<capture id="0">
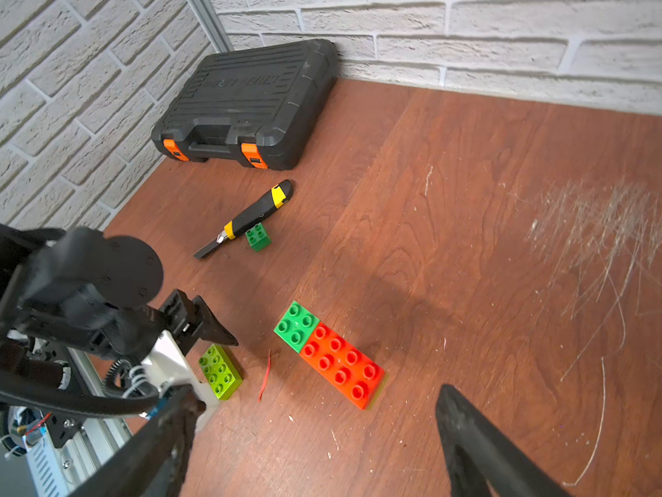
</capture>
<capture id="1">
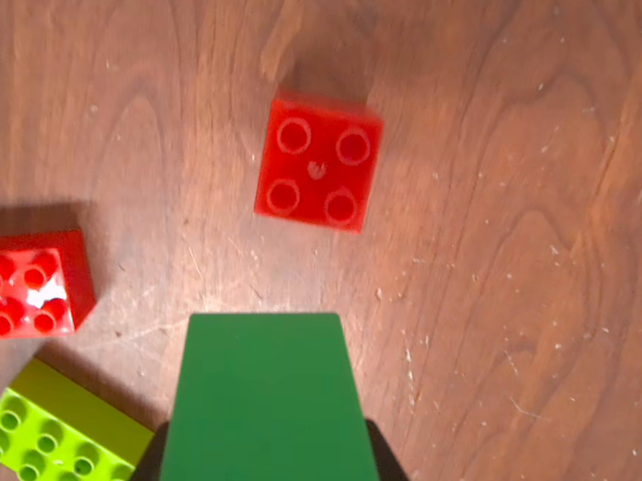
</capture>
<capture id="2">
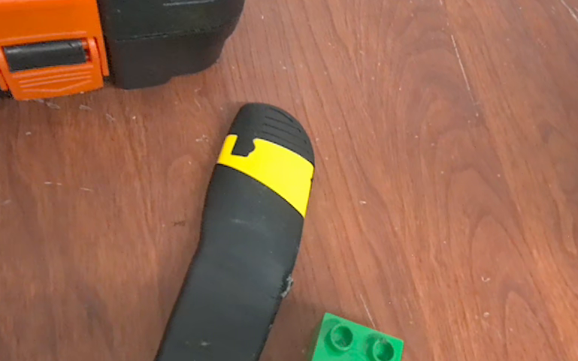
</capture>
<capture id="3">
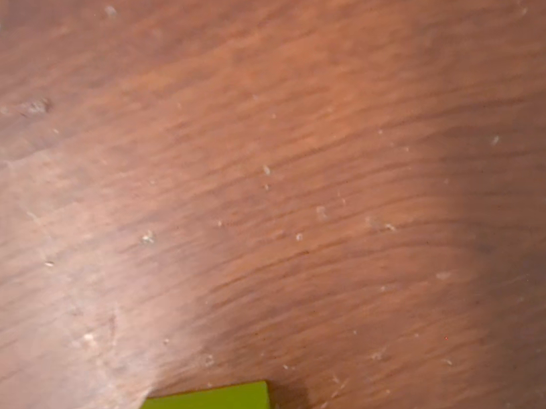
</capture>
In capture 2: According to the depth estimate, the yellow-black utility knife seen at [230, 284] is 18.2 cm from the camera.
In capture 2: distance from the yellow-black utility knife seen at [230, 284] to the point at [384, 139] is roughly 10.7 cm
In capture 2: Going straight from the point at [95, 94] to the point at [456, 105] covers 17.1 cm.
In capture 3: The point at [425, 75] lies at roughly 10.8 cm from the camera.
